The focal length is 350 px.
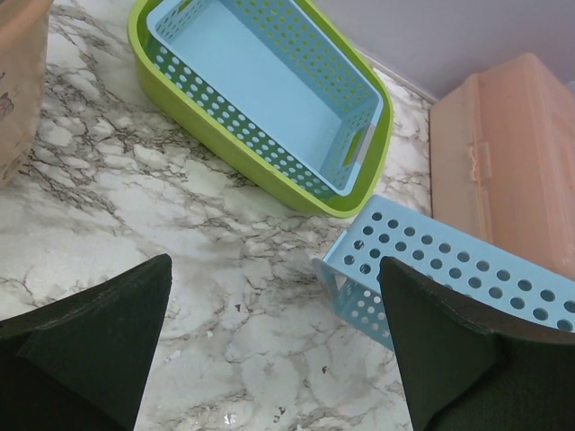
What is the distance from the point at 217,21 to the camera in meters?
0.500

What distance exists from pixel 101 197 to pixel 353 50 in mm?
408

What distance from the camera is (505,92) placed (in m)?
0.622

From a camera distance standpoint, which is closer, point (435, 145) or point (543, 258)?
point (543, 258)

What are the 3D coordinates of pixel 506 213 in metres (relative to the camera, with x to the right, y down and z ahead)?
(0.345, -0.011, 0.559)

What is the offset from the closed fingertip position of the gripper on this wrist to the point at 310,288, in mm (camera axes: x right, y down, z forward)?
(34, 77, 341)

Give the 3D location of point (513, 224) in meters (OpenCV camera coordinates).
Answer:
(0.349, 0.008, 0.546)

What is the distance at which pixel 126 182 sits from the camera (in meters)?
0.384

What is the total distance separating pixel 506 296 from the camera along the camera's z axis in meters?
0.234

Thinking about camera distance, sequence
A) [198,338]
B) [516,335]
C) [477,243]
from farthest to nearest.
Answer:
[198,338] > [477,243] > [516,335]

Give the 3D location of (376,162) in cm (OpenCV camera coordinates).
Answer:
(12.6, -8.5, 51.5)

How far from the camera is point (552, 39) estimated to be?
0.644m

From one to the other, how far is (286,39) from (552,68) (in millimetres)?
578

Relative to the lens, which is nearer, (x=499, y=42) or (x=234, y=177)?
(x=234, y=177)

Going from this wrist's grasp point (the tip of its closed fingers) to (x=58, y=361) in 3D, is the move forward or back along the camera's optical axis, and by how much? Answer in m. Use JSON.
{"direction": "back", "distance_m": 0.072}

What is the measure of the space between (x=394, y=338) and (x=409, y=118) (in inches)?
27.15

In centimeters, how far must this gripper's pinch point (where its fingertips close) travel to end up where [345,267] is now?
13.4

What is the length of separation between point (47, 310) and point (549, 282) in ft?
0.904

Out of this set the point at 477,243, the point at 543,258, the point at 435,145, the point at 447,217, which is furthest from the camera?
the point at 435,145

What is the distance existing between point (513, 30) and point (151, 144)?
65.9 centimetres

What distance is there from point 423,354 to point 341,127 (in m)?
0.527

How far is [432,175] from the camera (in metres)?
0.719

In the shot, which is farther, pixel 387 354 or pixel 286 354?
pixel 387 354

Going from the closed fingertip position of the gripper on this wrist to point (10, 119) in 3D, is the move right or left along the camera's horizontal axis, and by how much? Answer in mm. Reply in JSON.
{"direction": "left", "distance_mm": 164}

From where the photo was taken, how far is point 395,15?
617 mm

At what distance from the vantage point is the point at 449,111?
71.6 centimetres

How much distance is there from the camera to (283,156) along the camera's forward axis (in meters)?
0.429
